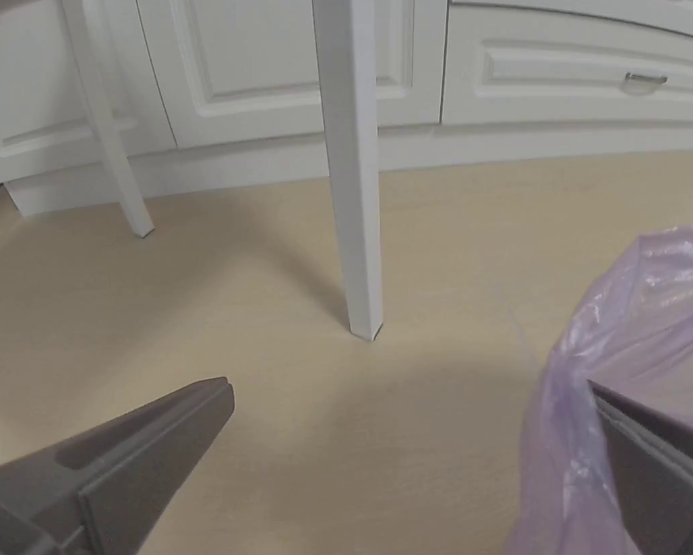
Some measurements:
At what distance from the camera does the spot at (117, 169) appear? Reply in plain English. The spot at (117, 169) sits 40.7 centimeters from the camera.
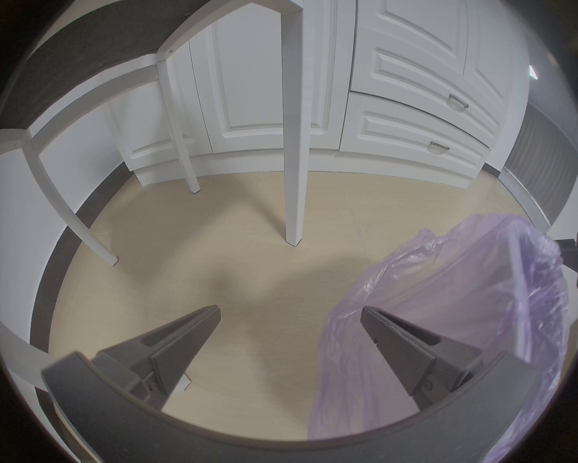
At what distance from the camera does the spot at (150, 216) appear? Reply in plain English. The spot at (150, 216) sits 39.0 centimeters from the camera.
